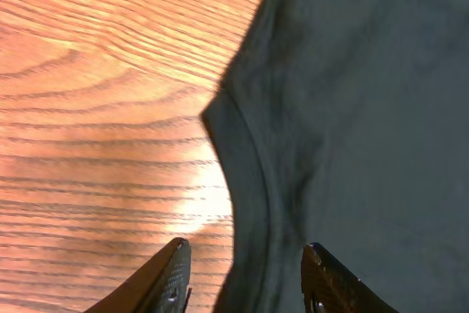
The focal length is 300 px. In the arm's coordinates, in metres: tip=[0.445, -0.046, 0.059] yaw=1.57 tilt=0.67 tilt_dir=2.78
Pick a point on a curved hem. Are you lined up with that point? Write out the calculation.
Curved hem: at (252, 194)
Going straight down, the gripper lands at: (213, 231)
Gap right in the picture ≈ 0.022 m
Gap up in the picture ≈ 0.019 m
Picture right, in the arm's axes = (cos(yaw), sin(yaw)) = (cos(1.57), sin(1.57)) = (0.001, 1.000)
Picture up, in the arm's axes = (-sin(yaw), cos(yaw)) = (-1.000, 0.001)
Move = gap right × picture right + gap up × picture up = 0.022 × (0.001, 1.000) + 0.019 × (-1.000, 0.001) = (-0.019, 0.022) m
New position = tip + move = (0.445, -0.046) + (-0.019, 0.022) = (0.426, -0.024) m
Length of the move = √((-0.019)² + 0.022²) = 0.029 m
Lined up (within 0.02 m)? 0.029 ≥ 0.02, so no
